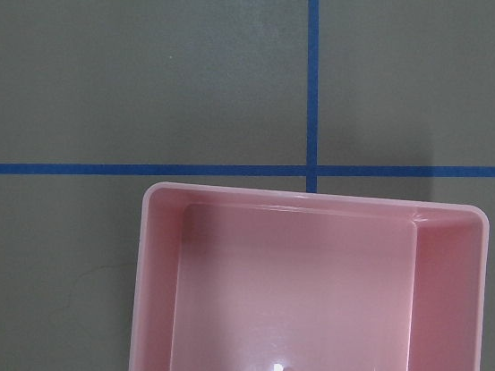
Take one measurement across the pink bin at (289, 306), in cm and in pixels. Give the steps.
Actual size ≈ 24.6 cm
Opposite edges: (135, 301), (481, 327)
Size in pixels = sqrt((481 - 135)^2 + (327 - 301)^2) = 347 px
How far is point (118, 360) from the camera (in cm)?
39.9
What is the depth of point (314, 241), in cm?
39.4
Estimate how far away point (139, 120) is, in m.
0.403
